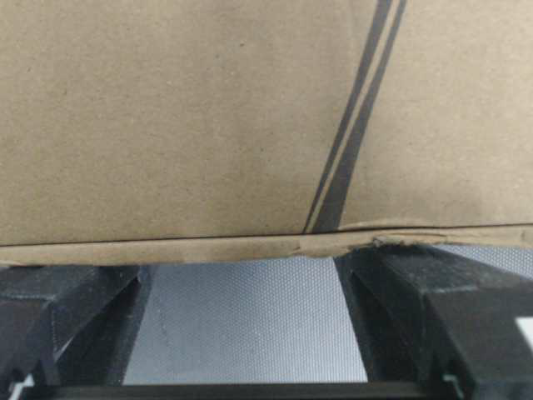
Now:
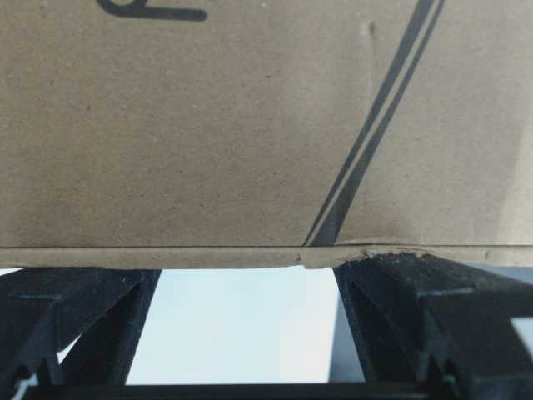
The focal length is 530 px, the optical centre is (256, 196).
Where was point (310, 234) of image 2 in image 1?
moved
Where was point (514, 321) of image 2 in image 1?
on the gripper
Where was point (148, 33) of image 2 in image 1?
moved
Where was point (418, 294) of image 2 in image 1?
on the gripper
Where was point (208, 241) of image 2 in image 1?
moved
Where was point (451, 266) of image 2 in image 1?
on the gripper
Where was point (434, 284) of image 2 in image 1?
on the gripper
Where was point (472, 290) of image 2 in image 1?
on the gripper
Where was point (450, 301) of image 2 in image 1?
on the gripper
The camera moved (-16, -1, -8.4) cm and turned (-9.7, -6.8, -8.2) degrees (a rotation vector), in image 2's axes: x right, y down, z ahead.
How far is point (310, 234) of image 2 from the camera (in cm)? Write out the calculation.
In image 1: it moved, so can't triangulate
Depth ~ 11.5 cm
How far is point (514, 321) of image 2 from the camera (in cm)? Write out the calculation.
In image 1: it moves with the camera, so can't triangulate
Depth ~ 8.0 cm
